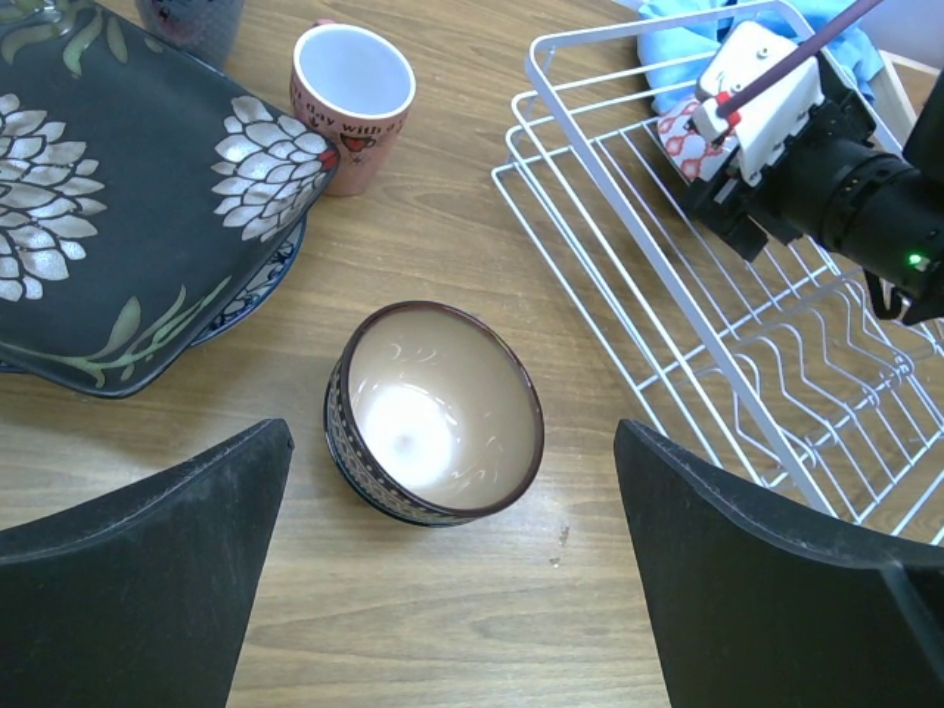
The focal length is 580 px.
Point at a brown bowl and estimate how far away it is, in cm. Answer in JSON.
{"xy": [434, 421], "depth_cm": 31.0}
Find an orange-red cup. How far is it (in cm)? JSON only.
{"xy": [351, 80], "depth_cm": 34.1}
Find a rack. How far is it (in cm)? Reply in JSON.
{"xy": [761, 362], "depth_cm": 47.9}
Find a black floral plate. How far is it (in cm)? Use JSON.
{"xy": [155, 183], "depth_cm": 29.6}
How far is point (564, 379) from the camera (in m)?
0.403
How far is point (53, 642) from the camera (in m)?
0.068
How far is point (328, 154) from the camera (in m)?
0.322
